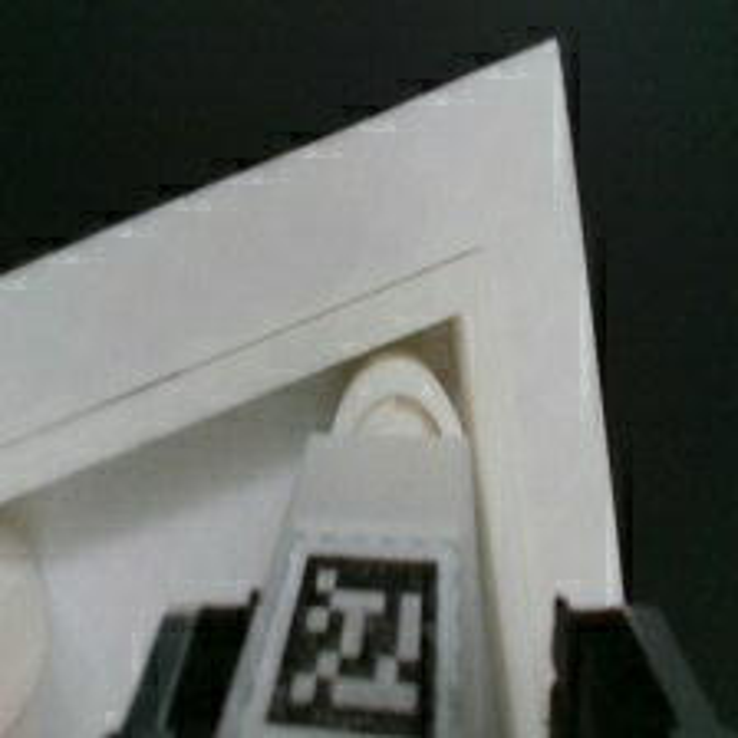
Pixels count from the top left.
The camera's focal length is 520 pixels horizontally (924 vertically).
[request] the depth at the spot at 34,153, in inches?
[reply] Around 5.5 inches.
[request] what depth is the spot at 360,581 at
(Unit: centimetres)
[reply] Around 7.1 centimetres.
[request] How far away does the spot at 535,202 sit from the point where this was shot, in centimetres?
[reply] Around 11.2 centimetres.
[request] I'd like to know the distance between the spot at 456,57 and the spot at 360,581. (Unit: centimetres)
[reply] Around 9.4 centimetres.
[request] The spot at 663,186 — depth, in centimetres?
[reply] Around 13.9 centimetres.
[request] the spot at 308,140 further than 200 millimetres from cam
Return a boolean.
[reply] False
